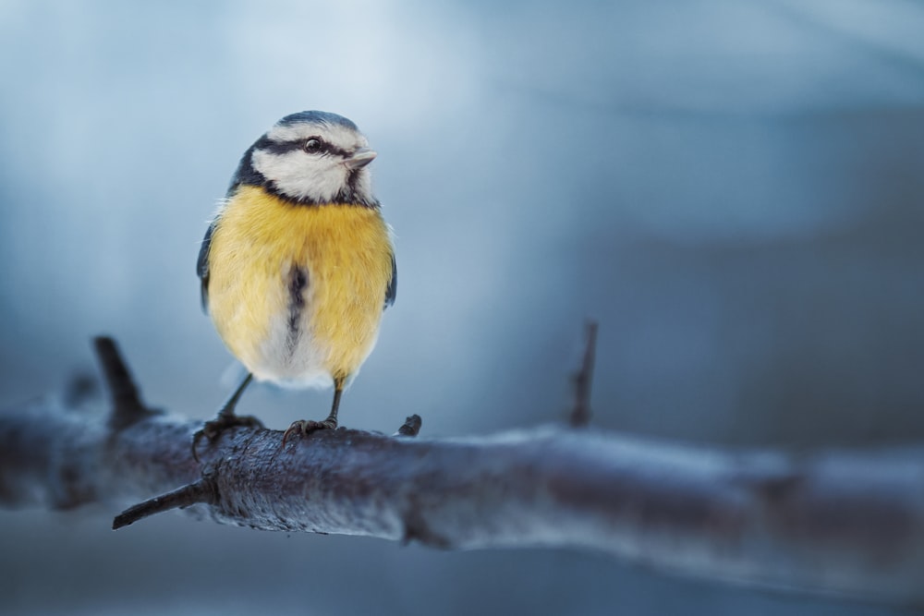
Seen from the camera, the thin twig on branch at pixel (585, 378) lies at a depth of 31.5 centimeters.
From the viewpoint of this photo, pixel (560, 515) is 28.5 centimeters away.
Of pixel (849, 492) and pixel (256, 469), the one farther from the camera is pixel (256, 469).
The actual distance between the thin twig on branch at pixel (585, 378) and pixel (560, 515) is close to 4.5 centimeters.
